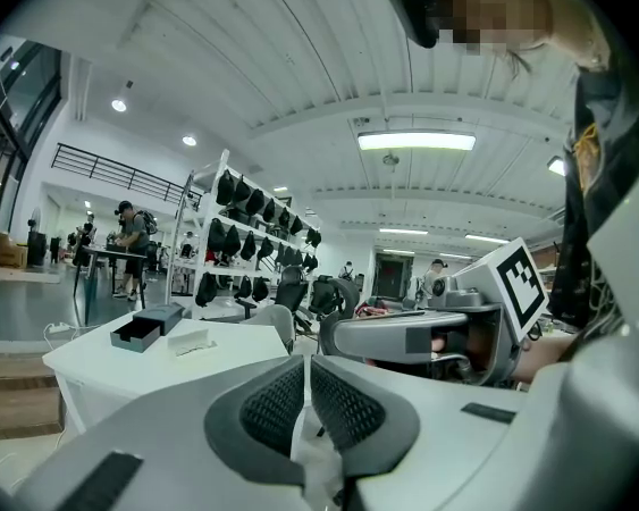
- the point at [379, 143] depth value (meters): 1.63
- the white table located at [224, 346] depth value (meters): 0.56
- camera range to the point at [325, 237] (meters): 5.33
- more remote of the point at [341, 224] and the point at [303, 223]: point at [341, 224]
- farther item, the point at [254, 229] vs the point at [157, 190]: point at [157, 190]
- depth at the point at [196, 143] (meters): 4.56
